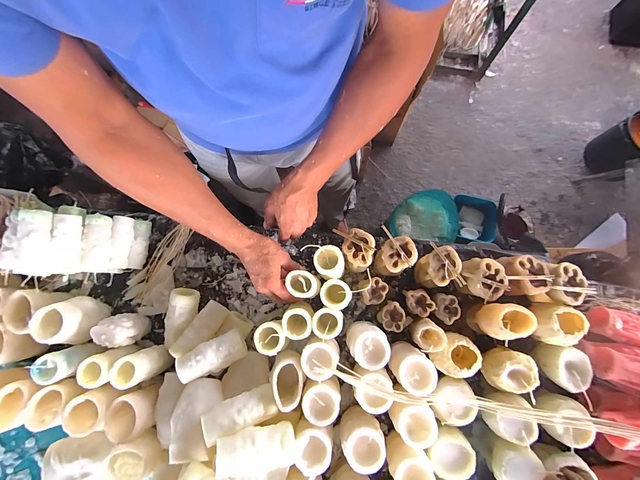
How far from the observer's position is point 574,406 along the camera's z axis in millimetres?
450

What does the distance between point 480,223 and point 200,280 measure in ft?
3.459

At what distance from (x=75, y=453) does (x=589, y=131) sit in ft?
6.574

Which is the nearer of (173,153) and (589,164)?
(173,153)

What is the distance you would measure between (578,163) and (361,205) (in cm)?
102.6

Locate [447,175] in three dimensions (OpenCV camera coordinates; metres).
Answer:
(0.605, -0.306, 1.300)

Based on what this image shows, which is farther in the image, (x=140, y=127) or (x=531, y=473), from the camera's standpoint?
(x=531, y=473)

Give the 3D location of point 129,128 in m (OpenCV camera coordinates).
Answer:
(-0.233, -0.136, 0.334)

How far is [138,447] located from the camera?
1.459ft

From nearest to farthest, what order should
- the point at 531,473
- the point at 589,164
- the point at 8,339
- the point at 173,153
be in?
the point at 173,153
the point at 531,473
the point at 8,339
the point at 589,164

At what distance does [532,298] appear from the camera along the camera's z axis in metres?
0.536

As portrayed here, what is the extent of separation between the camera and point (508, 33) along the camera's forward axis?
120.1cm

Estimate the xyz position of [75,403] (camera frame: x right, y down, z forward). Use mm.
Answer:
(-415, 277, 465)

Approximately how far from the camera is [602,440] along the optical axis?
0.480 metres

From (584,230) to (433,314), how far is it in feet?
4.147

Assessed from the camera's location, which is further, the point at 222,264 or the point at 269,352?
the point at 222,264

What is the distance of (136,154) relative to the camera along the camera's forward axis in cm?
34.0

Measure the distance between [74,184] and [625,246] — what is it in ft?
7.248

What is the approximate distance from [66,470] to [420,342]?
628mm

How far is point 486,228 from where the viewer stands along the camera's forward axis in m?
1.088

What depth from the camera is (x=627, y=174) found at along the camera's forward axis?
1.105 m

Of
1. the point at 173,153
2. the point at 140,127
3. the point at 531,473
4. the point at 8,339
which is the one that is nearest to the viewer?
the point at 140,127

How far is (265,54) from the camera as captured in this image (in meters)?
0.239
